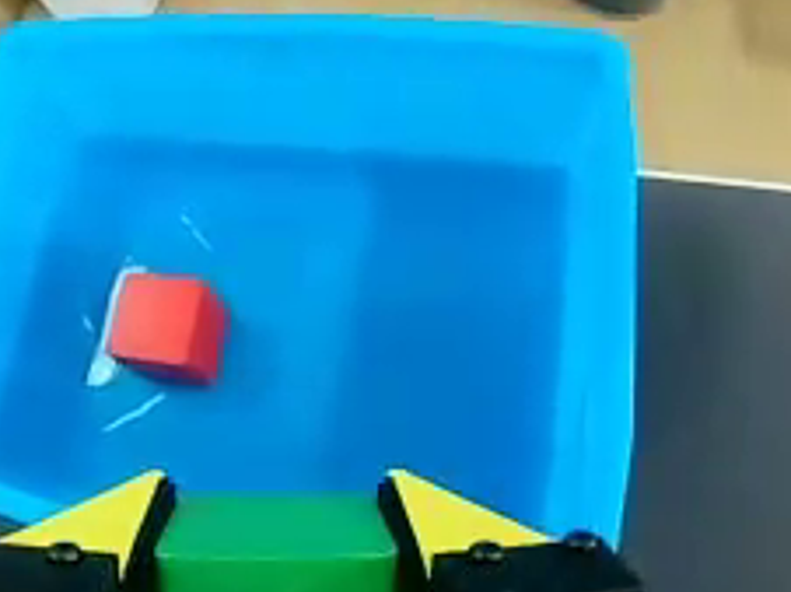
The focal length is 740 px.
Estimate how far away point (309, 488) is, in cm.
23.0
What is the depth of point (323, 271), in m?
0.26
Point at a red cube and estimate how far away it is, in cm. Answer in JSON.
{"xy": [166, 327], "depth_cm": 23.2}
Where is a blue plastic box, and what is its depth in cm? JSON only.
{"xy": [400, 201], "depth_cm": 27.0}
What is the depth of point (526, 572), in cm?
7.7
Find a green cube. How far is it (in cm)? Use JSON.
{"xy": [274, 579], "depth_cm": 8.6}
